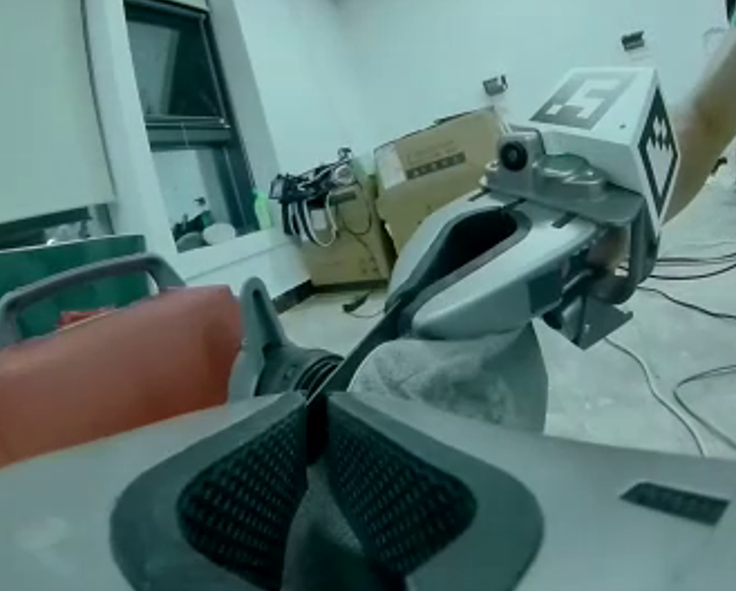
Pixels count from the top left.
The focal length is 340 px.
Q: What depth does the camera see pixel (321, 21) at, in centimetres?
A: 218 cm.
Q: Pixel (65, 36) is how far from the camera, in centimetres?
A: 80 cm.
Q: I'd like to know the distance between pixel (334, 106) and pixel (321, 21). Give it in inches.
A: 33 in.
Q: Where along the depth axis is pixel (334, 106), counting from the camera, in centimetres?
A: 223 cm.
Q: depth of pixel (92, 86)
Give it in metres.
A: 0.95 m.
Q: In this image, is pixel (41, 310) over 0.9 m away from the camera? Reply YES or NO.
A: NO.
